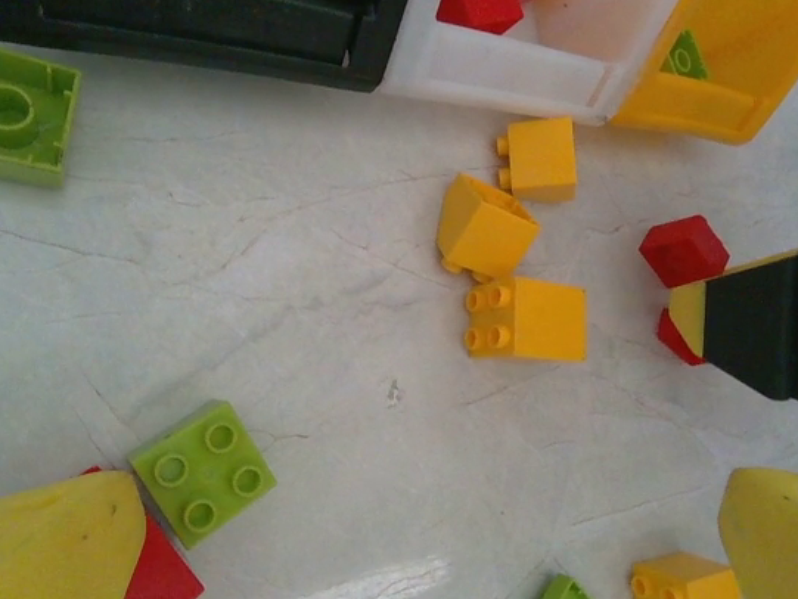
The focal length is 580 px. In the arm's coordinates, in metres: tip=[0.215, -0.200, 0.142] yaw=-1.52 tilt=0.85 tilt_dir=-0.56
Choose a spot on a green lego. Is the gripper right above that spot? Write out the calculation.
Green lego: at (205, 469)
Spot straight below the gripper: (244, 455)
Offset right in the picture ≈ -0.011 m
Offset up in the picture ≈ -0.003 m
Picture right, in the arm's axes = (cos(yaw), sin(yaw)) = (cos(-1.52), sin(-1.52)) = (0.051, -0.999)
Picture up, in the arm's axes = (-sin(yaw), cos(yaw)) = (0.999, 0.051)
Move = offset right · picture right + offset up · picture up = -0.011 · (0.051, -0.999) + (-0.003) · (0.999, 0.051) = (-0.004, 0.011) m
New position = tip + move = (0.215, -0.200) + (-0.004, 0.011) = (0.211, -0.189) m
Length of the move = √((-0.004)² + 0.011²) = 0.012 m
Lined up (within 0.02 m)? 0.012 < 0.02, so yes
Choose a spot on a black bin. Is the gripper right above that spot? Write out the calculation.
Black bin: at (183, 0)
Spot straight below the gripper: (244, 455)
Offset right in the picture ≈ -0.032 m
Offset up in the picture ≈ 0.132 m
Picture right, in the arm's axes = (cos(yaw), sin(yaw)) = (cos(-1.52), sin(-1.52)) = (0.051, -0.999)
Picture up, in the arm's axes = (-sin(yaw), cos(yaw)) = (0.999, 0.051)
Move = offset right · picture right + offset up · picture up = -0.032 · (0.051, -0.999) + 0.132 · (0.999, 0.051) = (0.130, 0.039) m
New position = tip + move = (0.215, -0.200) + (0.130, 0.039) = (0.345, -0.161) m
Length of the move = √(0.130² + 0.039²) = 0.136 m
Lined up (within 0.02 m)? 0.136 ≥ 0.02, so no
